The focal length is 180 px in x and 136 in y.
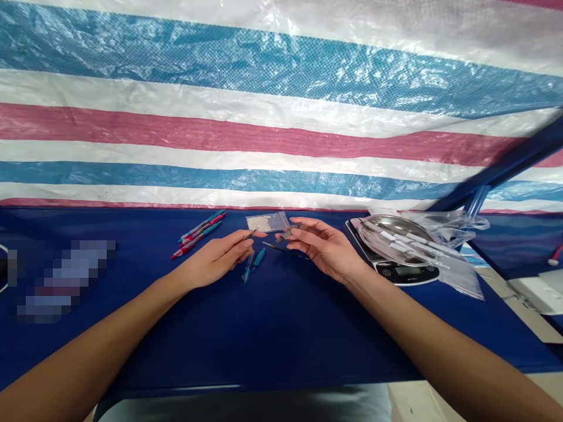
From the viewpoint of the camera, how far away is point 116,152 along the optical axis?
35.4 centimetres

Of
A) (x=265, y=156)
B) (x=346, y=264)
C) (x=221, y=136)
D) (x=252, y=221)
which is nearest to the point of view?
(x=346, y=264)

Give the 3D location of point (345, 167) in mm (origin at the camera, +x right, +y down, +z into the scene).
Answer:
(144, -129, 421)

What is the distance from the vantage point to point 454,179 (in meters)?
0.415

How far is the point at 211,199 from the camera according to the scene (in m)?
0.467

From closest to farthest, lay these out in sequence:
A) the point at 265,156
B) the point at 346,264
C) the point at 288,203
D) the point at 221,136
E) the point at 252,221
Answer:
1. the point at 346,264
2. the point at 221,136
3. the point at 265,156
4. the point at 252,221
5. the point at 288,203

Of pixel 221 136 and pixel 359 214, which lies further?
pixel 359 214

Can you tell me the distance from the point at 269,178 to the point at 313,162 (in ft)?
0.362

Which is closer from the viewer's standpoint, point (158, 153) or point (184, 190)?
point (158, 153)

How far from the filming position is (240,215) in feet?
1.501

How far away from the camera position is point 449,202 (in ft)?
1.596

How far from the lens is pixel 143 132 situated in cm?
31.7

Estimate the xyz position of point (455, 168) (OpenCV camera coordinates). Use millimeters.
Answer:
(360, -116, 398)

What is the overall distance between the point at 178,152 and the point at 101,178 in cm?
22.2

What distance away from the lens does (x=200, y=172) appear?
410mm

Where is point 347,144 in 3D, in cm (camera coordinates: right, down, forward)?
(11.9, -16.0, 33.7)

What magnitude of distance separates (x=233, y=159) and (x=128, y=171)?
9.67 inches

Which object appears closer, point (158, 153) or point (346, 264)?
point (346, 264)

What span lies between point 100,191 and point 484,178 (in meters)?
0.873

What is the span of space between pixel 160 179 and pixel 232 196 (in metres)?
0.172

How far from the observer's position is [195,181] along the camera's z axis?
1.419ft

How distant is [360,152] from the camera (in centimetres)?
37.7

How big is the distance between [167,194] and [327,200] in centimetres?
41.3
